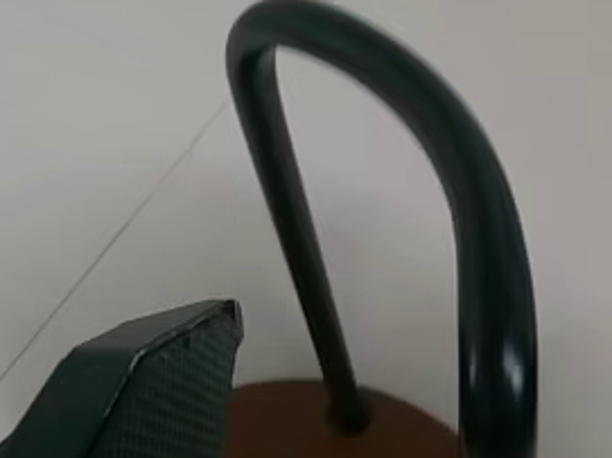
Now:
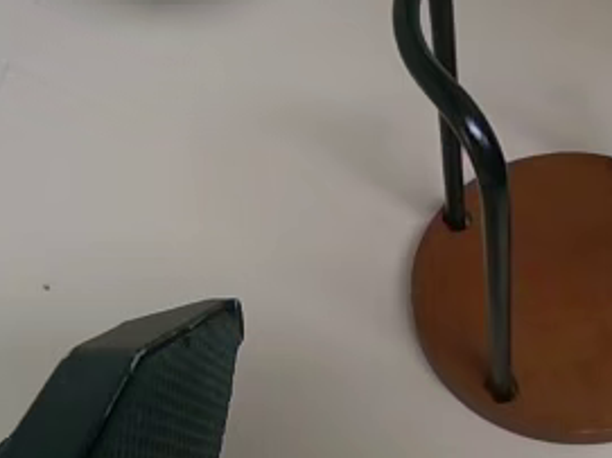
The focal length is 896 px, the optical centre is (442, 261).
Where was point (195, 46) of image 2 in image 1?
[544, 6]
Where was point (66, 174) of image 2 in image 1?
[356, 117]
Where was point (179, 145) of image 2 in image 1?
[501, 118]
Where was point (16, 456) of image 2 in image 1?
on the gripper
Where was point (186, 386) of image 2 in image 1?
on the gripper
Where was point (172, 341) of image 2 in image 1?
on the gripper
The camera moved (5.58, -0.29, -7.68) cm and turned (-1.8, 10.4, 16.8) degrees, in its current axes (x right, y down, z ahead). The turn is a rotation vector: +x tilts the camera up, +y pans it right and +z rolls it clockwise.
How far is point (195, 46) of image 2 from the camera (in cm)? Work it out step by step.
Match in image 1: (544, 6)
Lens distortion: small
Corrected for the turn = (544, 6) rotated by (1.8, -10.4, -16.8) degrees = (300, -20)
Parallax in x = 300 - 195 = 105 px
Pixels from centre = 300 - 442 = -142 px
Depth = (focal length × move right - pixels from centre × move ahead) / parallax = (896 × 5.58 - (-142) × (-7.68)) / 105 = (4999.68 - 1090.56) / 105 = 3909.12 / 105 = 37.2 cm
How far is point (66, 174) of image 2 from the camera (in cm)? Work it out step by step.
Match in image 1: (356, 117)
Lens distortion: small
Corrected for the turn = (356, 117) rotated by (1.8, -10.4, -16.8) degrees = (144, 139)
Parallax in x = 144 - 66 = 78 px
Pixels from centre = 144 - 442 = -298 px
Depth = (focal length × move right - pixels from centre × move ahead) / parallax = (896 × 5.58 - (-298) × (-7.68)) / 78 = (4999.68 - 2288.64) / 78 = 2711.04 / 78 = 34.8 cm
